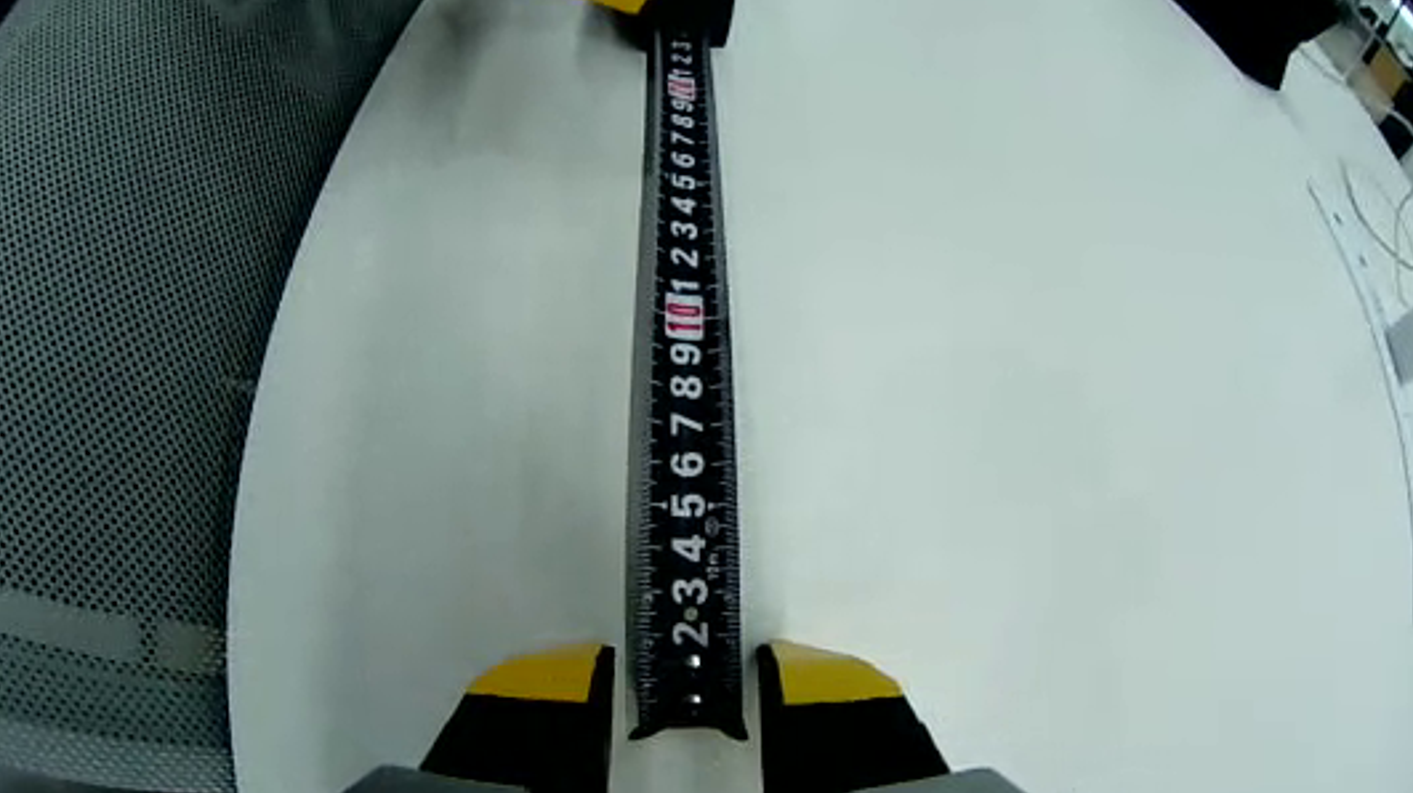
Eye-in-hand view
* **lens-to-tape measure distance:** 4.9 inches
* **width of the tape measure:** 0.9 inches
